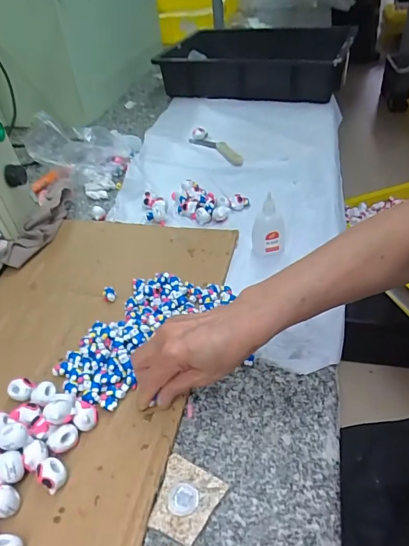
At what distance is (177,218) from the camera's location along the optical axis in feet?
2.152

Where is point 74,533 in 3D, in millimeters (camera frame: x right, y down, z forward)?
(-103, 207, 326)

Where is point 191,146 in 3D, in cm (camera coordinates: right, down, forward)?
(-2.6, -26.4, 87.6)

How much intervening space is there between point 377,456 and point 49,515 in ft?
1.118

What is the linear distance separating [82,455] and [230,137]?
2.220 feet

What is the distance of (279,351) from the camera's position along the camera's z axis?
442 mm

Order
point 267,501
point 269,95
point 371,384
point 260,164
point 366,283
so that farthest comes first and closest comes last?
point 371,384 > point 269,95 > point 260,164 > point 366,283 > point 267,501

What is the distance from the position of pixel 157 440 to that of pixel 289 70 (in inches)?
34.06

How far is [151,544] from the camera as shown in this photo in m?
0.321

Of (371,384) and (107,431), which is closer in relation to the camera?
(107,431)

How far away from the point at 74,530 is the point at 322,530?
0.646 feet

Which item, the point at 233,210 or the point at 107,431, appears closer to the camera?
the point at 107,431

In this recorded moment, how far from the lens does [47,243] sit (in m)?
0.618

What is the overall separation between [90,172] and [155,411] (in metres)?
0.514

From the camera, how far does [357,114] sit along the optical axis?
2.433 m

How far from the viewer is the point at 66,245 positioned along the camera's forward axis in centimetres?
62.3

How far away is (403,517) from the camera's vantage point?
0.401 metres

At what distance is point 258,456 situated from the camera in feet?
1.202

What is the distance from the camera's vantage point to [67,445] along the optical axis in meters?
0.370

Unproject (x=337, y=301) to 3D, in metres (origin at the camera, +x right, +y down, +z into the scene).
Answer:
(0.122, 0.026, 0.377)

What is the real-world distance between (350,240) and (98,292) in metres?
0.322

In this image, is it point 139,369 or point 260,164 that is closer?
point 139,369

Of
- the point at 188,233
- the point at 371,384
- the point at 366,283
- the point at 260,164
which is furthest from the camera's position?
the point at 371,384
